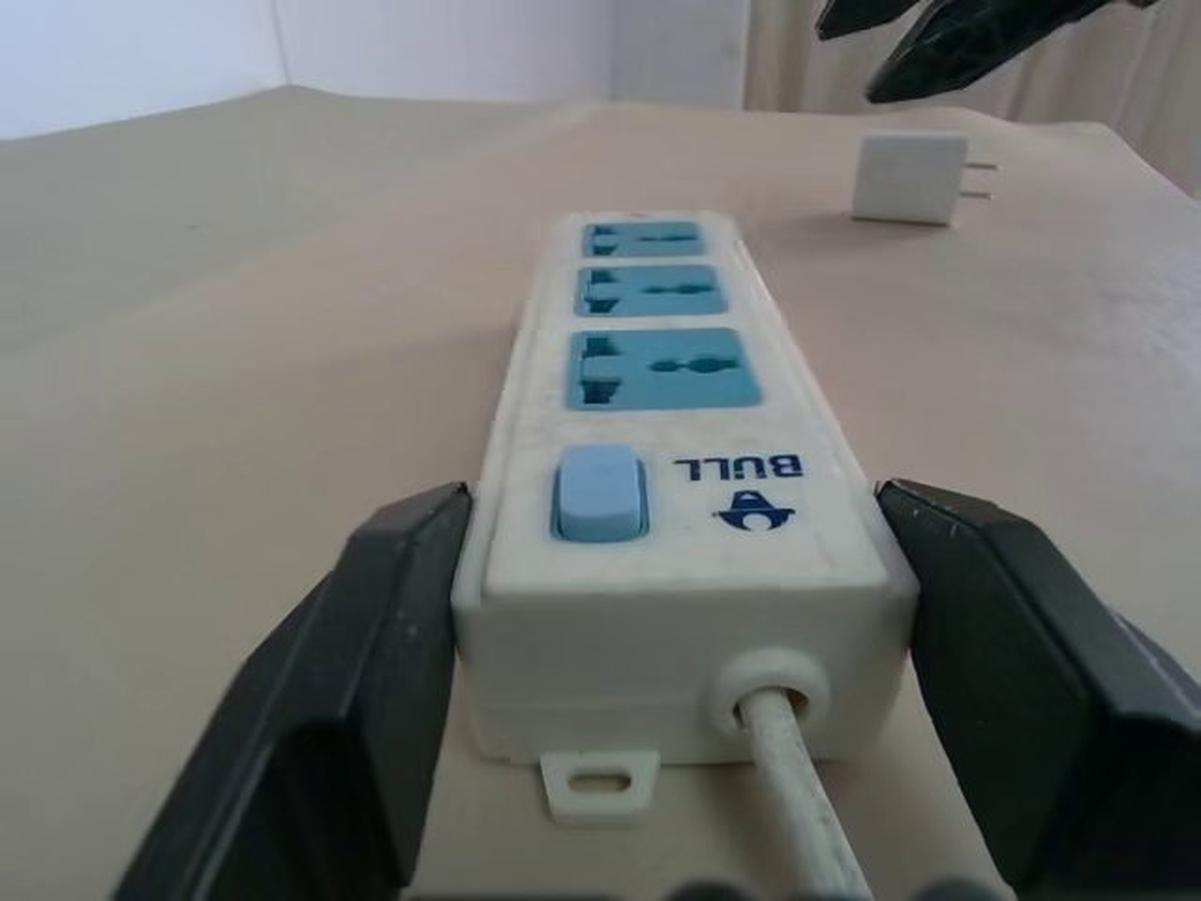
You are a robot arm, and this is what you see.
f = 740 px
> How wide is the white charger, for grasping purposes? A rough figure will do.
About 0.04m
